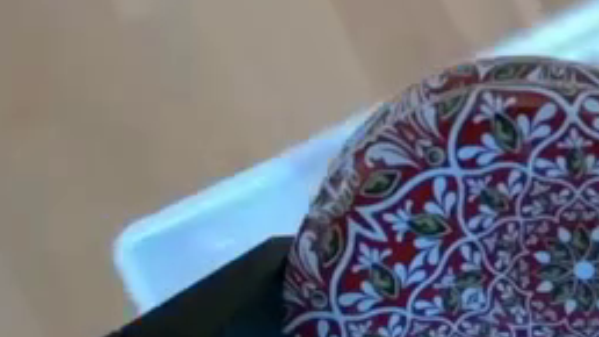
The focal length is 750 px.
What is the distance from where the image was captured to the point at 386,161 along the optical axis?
0.087 m

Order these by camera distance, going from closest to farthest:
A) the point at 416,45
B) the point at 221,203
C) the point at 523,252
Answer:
the point at 523,252, the point at 221,203, the point at 416,45

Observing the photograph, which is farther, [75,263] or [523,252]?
[75,263]

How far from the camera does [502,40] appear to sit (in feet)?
1.199

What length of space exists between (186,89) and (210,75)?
0.013m

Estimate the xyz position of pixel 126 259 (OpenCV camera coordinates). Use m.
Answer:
(-0.044, 0.024, 0.215)

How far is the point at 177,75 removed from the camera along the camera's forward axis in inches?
15.11

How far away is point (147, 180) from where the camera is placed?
14.89 inches

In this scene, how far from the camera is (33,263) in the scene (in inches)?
14.94

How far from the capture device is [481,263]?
86mm

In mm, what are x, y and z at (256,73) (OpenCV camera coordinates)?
(-19, -47, 379)

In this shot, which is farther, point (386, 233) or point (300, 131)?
point (300, 131)

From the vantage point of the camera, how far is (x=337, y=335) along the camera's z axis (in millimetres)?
91

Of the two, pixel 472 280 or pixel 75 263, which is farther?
pixel 75 263

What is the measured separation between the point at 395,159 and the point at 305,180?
0.128 metres

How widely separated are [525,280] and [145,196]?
1.008ft

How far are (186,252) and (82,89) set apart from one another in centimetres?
19.6

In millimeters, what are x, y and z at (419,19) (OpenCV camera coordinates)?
(60, -75, 372)

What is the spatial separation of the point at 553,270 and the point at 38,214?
33.3 cm

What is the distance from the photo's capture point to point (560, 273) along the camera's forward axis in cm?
8.4

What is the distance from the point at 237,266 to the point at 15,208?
0.313 metres

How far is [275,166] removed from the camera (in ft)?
0.701

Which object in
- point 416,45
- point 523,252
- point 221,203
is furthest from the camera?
point 416,45
